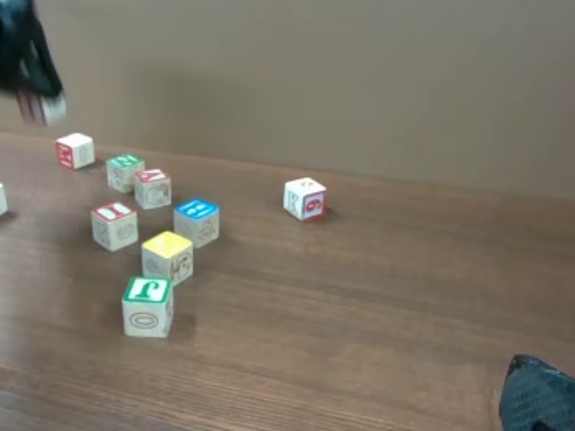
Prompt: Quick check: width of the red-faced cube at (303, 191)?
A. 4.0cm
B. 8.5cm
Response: A.

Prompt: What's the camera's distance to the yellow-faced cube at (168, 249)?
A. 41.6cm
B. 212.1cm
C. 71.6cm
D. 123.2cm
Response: A.

